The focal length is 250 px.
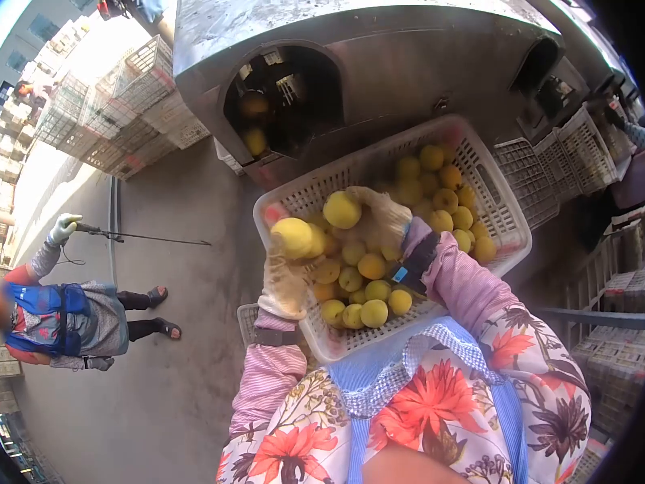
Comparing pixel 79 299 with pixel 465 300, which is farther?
pixel 79 299

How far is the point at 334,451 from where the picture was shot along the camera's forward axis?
0.15 meters

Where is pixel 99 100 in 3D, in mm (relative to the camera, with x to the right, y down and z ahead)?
(-1649, -1113, 1068)

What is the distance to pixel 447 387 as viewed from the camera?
0.578 ft

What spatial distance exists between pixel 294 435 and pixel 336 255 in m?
0.45

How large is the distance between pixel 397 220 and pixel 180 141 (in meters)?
1.84

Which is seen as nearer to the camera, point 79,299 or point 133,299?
point 79,299

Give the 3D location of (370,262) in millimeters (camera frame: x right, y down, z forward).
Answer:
(111, 45, 563)

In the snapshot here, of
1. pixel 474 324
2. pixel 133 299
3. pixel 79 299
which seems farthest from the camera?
pixel 133 299

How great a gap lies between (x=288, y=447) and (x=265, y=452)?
0.077ft

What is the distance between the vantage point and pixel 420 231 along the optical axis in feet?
1.18

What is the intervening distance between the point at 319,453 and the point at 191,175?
197.7 cm

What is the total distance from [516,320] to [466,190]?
1.291 feet

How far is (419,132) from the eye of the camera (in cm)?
47.8

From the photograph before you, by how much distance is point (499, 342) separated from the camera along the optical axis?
20.9 cm

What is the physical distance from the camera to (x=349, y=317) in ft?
1.70

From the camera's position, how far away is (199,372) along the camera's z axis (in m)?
1.41

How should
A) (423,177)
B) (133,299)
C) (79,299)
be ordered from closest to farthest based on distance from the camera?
1. (423,177)
2. (79,299)
3. (133,299)

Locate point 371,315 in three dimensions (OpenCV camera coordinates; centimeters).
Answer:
(10.7, 15.3, 50.2)

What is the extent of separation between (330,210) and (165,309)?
1.72 metres

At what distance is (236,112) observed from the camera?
373mm

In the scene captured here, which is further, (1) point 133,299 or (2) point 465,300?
(1) point 133,299

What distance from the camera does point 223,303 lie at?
4.780ft
